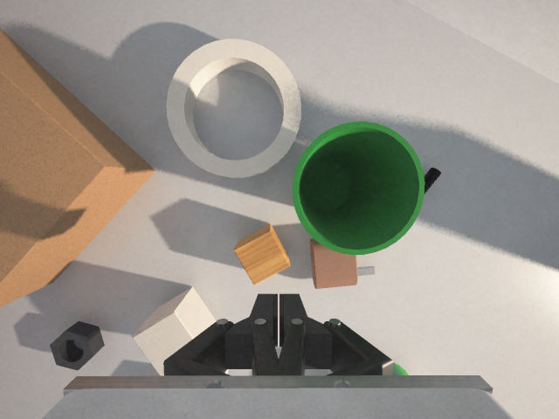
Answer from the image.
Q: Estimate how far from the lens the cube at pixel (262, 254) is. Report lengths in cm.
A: 21.5
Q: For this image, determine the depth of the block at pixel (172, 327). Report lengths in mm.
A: 204
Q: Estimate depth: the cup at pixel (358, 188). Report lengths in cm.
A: 22.4
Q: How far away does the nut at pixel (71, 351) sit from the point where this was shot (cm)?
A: 24.6
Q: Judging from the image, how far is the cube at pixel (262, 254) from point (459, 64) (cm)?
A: 23.1
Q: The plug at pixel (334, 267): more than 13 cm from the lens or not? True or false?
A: True.
